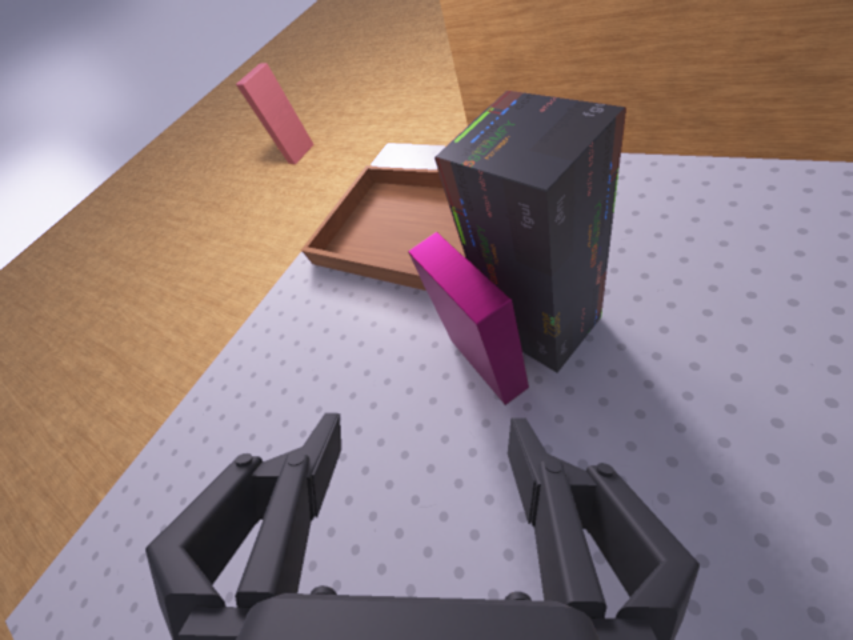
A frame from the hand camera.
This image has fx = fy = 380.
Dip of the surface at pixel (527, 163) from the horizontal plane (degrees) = 0
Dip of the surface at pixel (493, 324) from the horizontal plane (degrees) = 90
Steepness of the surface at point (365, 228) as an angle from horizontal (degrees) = 0
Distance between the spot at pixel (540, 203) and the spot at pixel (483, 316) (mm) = 85
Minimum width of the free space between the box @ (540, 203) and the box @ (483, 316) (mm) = 10
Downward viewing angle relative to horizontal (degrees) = 52
